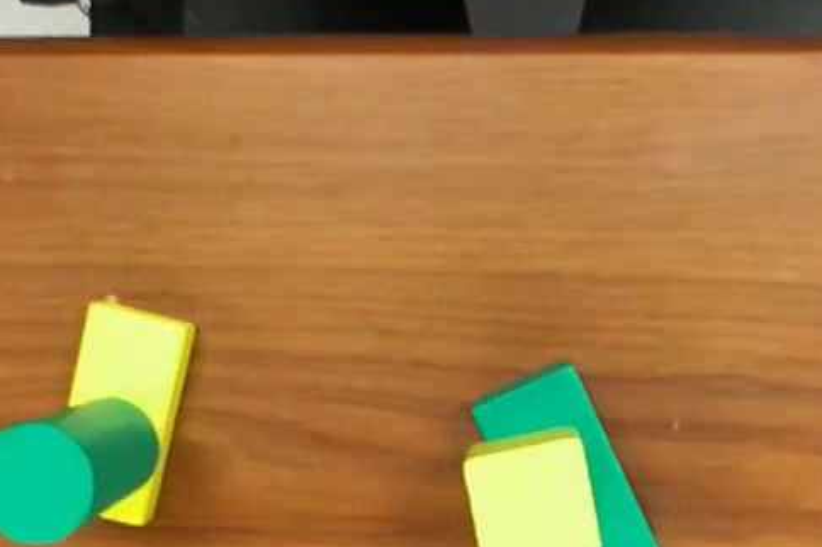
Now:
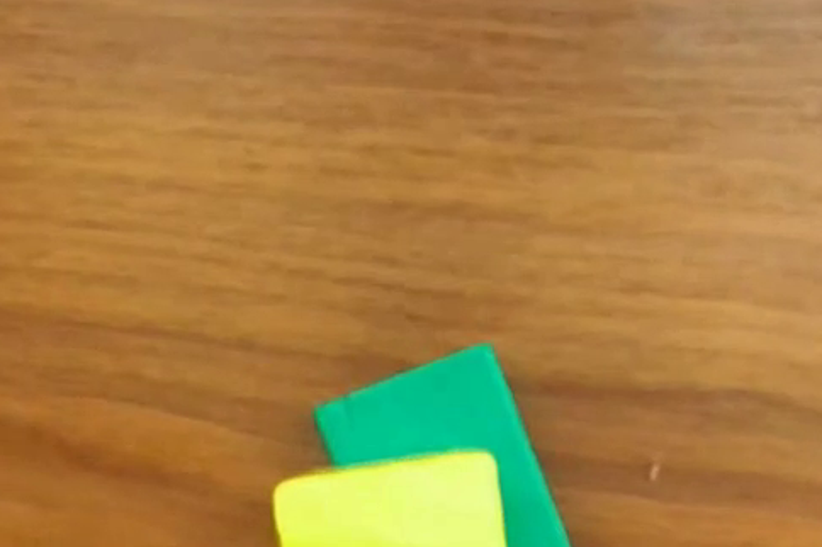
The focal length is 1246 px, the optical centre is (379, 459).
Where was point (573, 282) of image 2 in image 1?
[618, 314]
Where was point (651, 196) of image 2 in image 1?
[663, 258]
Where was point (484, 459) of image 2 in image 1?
[574, 437]
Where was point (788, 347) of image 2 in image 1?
[752, 345]
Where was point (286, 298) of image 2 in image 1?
[442, 334]
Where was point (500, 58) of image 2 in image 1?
[565, 179]
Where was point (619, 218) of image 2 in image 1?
[644, 273]
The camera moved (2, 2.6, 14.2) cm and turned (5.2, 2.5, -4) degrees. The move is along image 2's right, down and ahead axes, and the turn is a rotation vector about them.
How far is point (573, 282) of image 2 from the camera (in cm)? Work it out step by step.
In image 1: (618, 314)
Lens distortion: small
Without the rotation = (618, 314) rotated by (-5.2, -2.5, 4) degrees = (566, 443)
Shift in y = 443 - 282 = 161 px
Pixels from centre = 443 - 459 = -16 px
Depth = (focal length * move down - pixels from centre * move ahead) / shift = (1246 * 2.6 - (-16) * 14.2) / 161 = (3239.6 - (-227.2)) / 161 = 3466.8 / 161 = 21.5 cm
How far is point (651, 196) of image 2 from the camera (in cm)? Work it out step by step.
In image 1: (663, 258)
Lens distortion: small
Without the rotation = (663, 258) rotated by (-5.2, -2.5, 4) degrees = (613, 392)
Shift in y = 392 - 196 = 196 px
Pixels from centre = 392 - 459 = -67 px
Depth = (focal length * move down - pixels from centre * move ahead) / shift = (1246 * 2.6 - (-67) * 14.2) / 196 = (3239.6 - (-951.4)) / 196 = 4191 / 196 = 21.4 cm
